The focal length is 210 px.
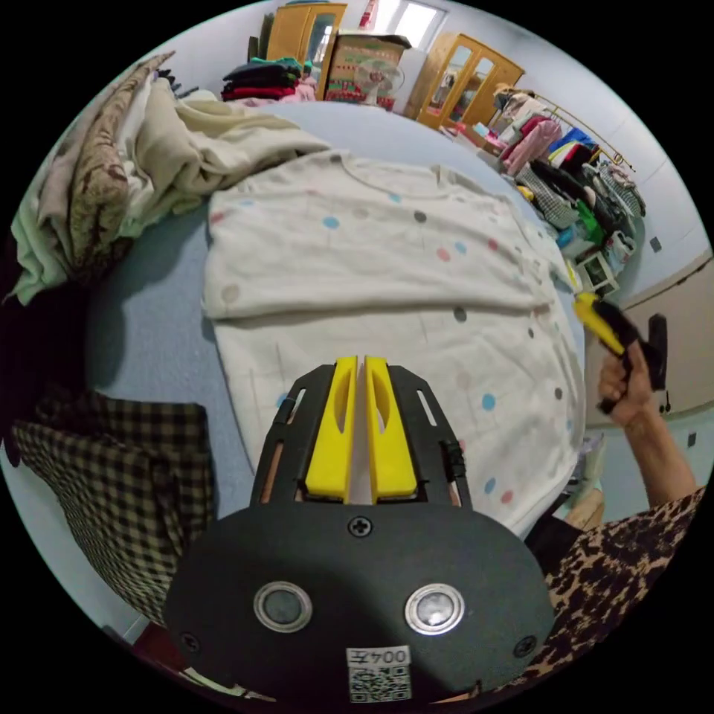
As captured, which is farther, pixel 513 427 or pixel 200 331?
pixel 513 427

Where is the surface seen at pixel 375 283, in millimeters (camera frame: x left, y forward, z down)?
(-17, 210, -84)

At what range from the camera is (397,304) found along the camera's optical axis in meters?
0.214

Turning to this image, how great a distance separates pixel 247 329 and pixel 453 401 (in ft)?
0.719

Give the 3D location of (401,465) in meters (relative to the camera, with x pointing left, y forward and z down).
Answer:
(-0.015, 0.068, 0.035)

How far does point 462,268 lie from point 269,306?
9.61 inches

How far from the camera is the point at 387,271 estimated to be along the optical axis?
21.9 centimetres

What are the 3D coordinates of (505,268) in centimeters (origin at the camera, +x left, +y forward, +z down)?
(-23.1, 26.4, -15.2)

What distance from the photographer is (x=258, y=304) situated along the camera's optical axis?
172 mm

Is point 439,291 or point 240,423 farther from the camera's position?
point 439,291

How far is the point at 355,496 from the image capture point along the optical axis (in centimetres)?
17.6

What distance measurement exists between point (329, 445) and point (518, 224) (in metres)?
0.547

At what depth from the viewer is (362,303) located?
0.666ft

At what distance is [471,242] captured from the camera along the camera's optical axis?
0.867ft

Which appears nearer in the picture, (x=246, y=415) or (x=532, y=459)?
(x=246, y=415)

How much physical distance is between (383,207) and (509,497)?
41.9cm

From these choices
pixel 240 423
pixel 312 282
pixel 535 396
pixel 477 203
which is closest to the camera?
pixel 240 423

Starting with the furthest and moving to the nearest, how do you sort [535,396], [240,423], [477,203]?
[477,203]
[535,396]
[240,423]

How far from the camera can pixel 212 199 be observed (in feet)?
0.608

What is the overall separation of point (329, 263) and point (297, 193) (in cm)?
12.9

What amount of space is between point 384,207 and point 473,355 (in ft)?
0.735

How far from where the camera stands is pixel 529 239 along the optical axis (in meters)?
0.314

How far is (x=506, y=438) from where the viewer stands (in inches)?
8.26
